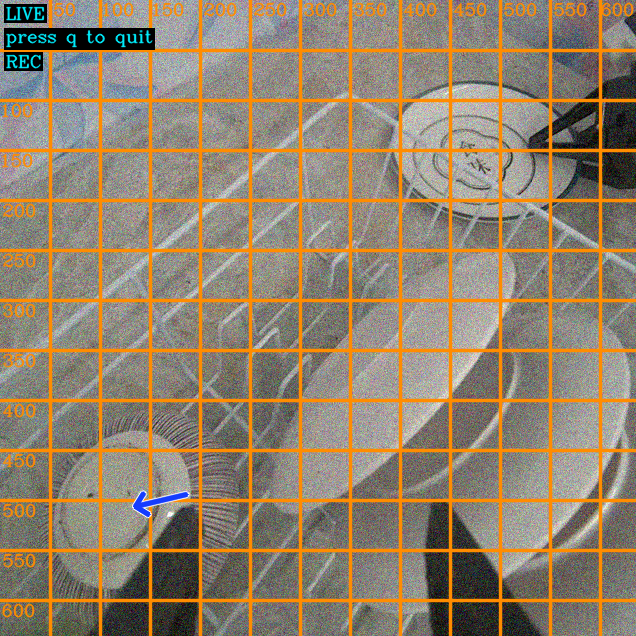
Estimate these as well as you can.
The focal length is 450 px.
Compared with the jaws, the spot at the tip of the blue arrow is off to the left.
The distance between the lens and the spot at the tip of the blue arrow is 22 centimeters.
